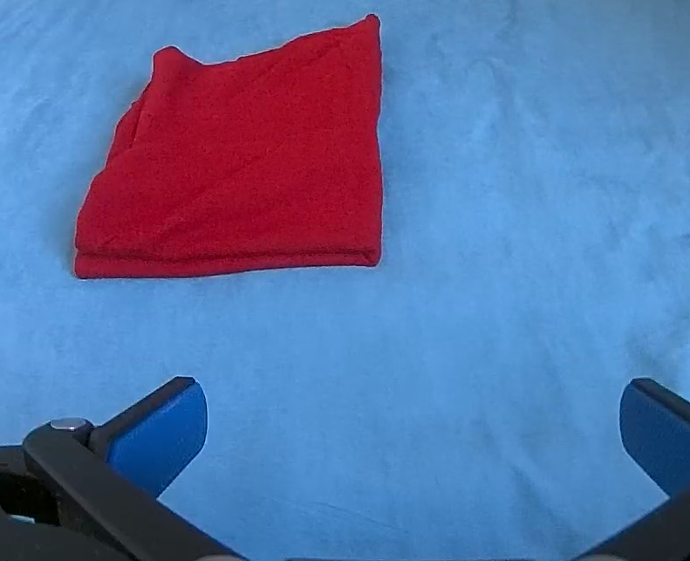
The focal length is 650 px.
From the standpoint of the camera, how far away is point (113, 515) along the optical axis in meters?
0.072

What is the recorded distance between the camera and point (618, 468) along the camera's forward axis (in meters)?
0.314

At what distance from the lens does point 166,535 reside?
69 mm

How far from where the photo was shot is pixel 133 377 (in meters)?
0.395

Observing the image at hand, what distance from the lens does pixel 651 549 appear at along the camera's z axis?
0.200 ft
